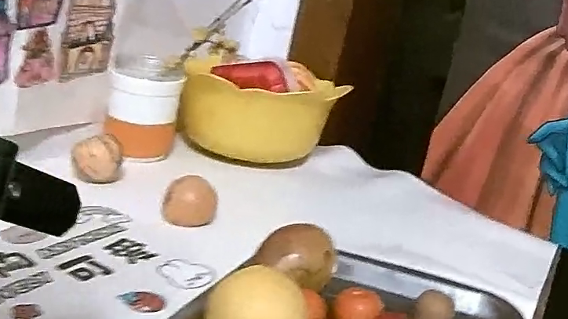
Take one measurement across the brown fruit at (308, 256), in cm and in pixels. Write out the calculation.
Physical span ≈ 5.0 cm
Edge pixels: (264, 239), (334, 266)
Span in the image = √((334 - 264)² + (266 - 239)²) = 75 px
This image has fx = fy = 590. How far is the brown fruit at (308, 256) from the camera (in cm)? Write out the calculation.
Distance from the camera = focal length · physical span / span in the image = 590 · 5.0 / 75 = 39.3 cm
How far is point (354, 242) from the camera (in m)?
0.539
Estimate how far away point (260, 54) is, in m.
0.824
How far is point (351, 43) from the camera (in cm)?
80.4
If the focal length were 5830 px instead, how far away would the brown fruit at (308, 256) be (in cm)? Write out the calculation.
Distance from the camera = focal length · physical span / span in the image = 5830 · 5.0 / 75 = 388.7 cm
